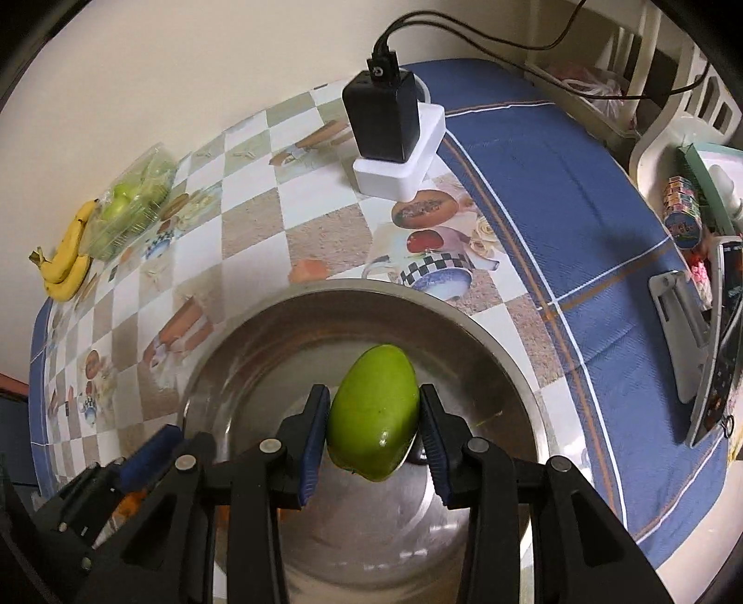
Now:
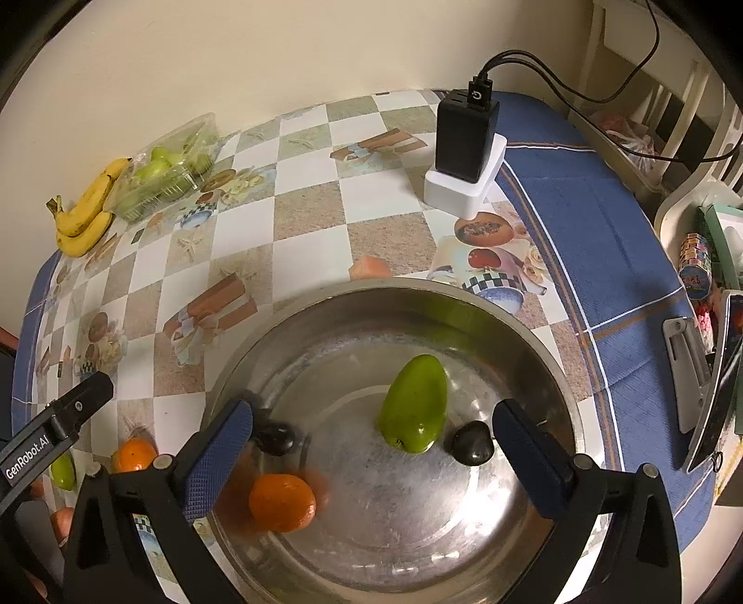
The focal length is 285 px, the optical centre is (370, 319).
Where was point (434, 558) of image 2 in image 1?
[403, 555]
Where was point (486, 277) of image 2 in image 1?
[427, 260]
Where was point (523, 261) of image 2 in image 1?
[469, 236]
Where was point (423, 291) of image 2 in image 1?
[351, 291]
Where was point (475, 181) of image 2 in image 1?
[403, 161]
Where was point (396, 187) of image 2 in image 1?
[332, 182]
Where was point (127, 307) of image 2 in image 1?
[112, 342]
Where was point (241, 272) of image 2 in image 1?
[198, 294]
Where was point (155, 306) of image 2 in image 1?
[134, 338]
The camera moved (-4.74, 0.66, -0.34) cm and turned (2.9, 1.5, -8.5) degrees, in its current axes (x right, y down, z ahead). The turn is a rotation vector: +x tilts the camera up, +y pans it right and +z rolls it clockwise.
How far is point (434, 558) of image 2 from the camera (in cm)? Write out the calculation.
Match in image 1: (403, 555)
Lens distortion: too large to triangulate
Depth by eye ≈ 13.4 cm
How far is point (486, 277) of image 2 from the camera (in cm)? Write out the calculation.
Match in image 1: (427, 260)
Lens distortion: too large to triangulate
Depth by eye ≈ 20.2 cm
